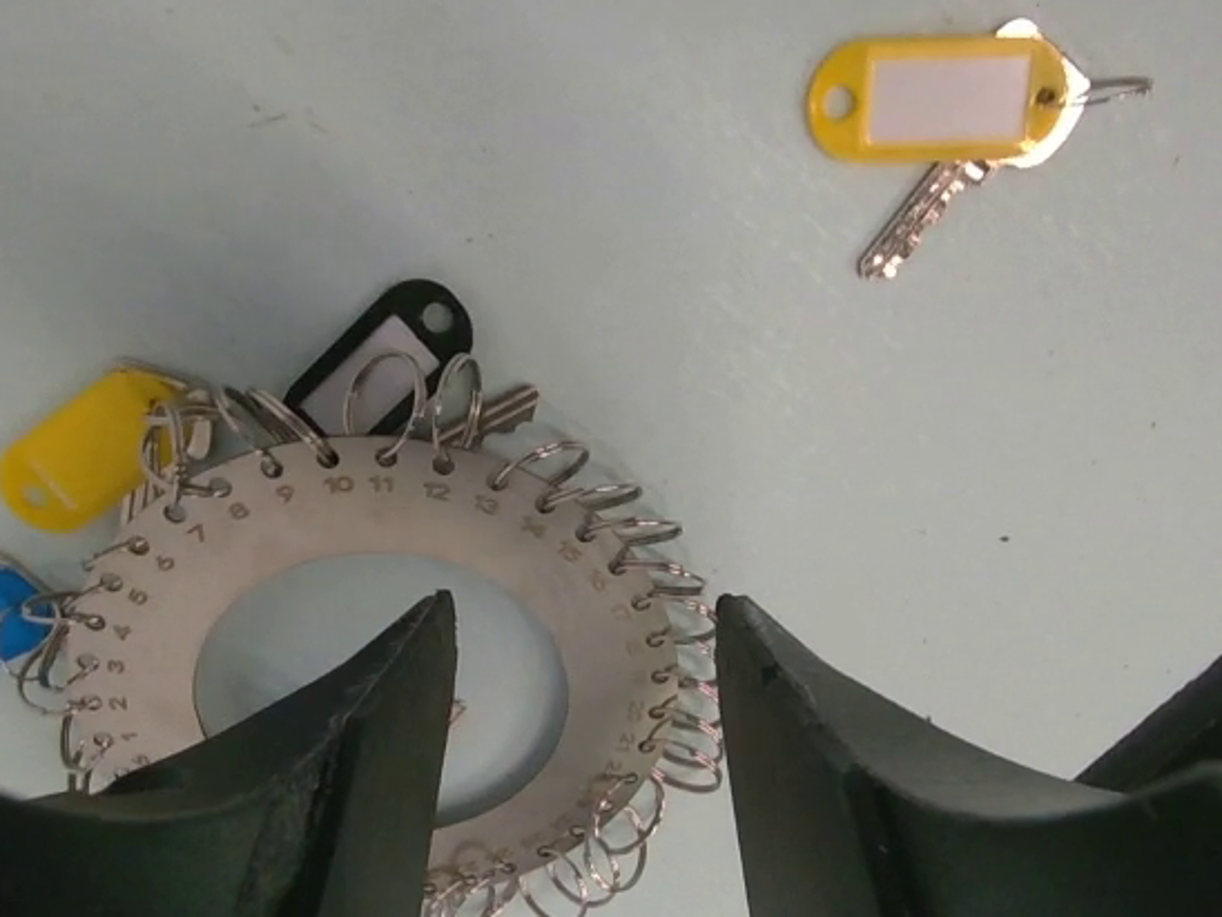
(1) Would the yellow-capped key at pixel (x=61, y=474) need to be nudged right or left to be horizontally centred in the image? Return JSON.
Solution: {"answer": "right"}
(2) Please say whether the yellow-capped key at pixel (x=61, y=474) is narrow enough for gripper fingers that open to 37 mm. Return JSON.
Solution: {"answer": true}
